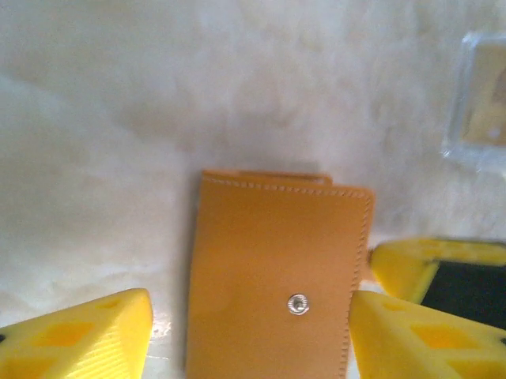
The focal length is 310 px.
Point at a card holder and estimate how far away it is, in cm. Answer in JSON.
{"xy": [280, 249], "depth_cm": 12.8}
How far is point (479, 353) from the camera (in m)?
0.059
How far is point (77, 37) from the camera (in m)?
0.106
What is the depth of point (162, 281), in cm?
13.7
